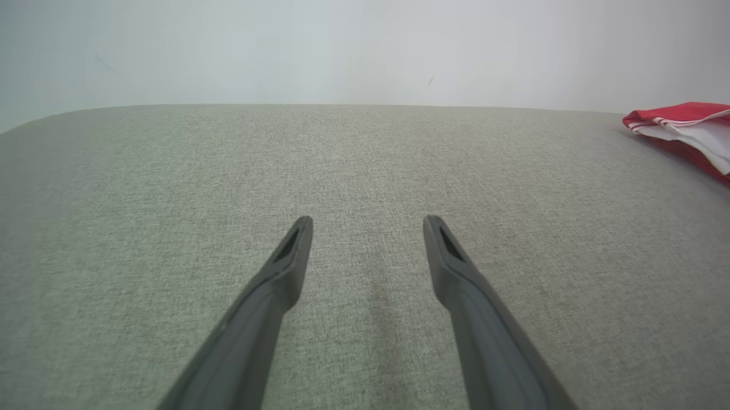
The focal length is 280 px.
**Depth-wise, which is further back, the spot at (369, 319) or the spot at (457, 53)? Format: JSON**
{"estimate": "spot at (457, 53)"}

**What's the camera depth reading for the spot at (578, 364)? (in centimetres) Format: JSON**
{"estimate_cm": 13.0}

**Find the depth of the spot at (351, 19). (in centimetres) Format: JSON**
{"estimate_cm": 46.5}

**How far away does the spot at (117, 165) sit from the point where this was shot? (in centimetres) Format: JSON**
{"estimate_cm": 21.4}

